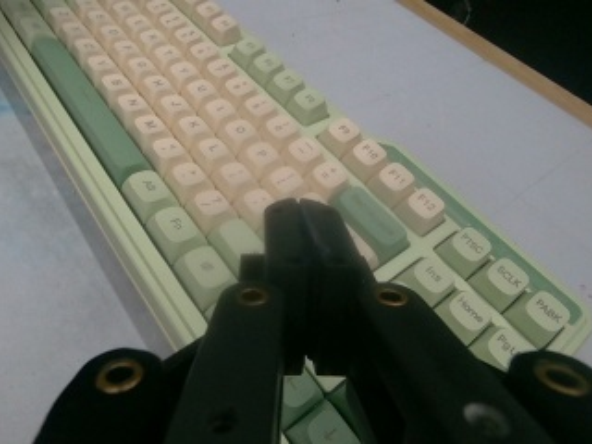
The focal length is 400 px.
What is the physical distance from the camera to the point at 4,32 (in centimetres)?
22.2

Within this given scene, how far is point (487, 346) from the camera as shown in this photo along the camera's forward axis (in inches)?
6.14

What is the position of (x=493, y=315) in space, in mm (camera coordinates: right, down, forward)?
(79, 38, 168)

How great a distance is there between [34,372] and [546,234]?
0.284m

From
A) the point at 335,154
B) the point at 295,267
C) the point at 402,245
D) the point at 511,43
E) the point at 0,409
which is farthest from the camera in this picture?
the point at 511,43

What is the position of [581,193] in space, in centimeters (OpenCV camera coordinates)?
(20.2, -2.0, 30.0)

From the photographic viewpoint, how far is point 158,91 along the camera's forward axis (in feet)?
0.680

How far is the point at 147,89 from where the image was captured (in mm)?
209

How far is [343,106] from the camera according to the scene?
296 mm

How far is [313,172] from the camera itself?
0.631ft

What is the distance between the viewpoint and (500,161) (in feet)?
0.981

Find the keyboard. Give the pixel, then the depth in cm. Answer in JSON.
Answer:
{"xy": [180, 102], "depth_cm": 20.6}

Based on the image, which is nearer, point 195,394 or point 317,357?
point 195,394

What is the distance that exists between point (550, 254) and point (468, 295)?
0.118 meters

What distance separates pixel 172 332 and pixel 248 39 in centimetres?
18.4

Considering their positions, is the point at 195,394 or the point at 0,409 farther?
the point at 0,409

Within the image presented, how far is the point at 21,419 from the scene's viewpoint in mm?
130

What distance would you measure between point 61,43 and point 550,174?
337 millimetres
